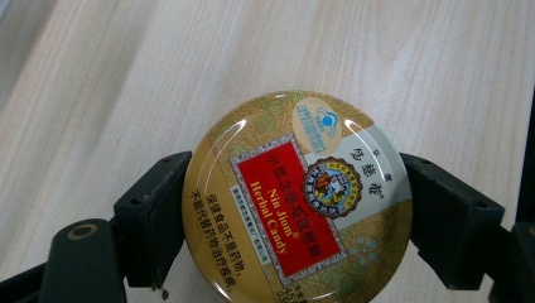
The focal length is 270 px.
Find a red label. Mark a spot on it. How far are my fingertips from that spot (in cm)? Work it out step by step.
Where the fingertips would meet: at (290, 169), depth ≈ 11.4 cm
Red label: at (298, 230), depth ≈ 7.7 cm
Forward = object depth - fingertip depth = 7.7 - 11.4 = -3.7 cm
Right of the fingertips ≈ -0.1 cm
Down from the fingertips ≈ 1.5 cm
Total distance = sqrt(forward^2 + right^2 + down^2) = sqrt((-3.7)^2 + (-0.1)^2 + 1.5^2) = 4.0 cm
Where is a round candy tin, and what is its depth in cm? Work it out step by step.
Position in the image: (298, 205)
Opposite edges: (183, 196), (410, 196)
Size in the image = 410 - 183 = 227 px
Real size ≈ 6.6 cm
Depth = focal length * real size / size in the image = 270 * 6.6 / 227 = 7.9 cm
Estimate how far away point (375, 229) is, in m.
0.08
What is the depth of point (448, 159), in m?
0.12
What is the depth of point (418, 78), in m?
0.13
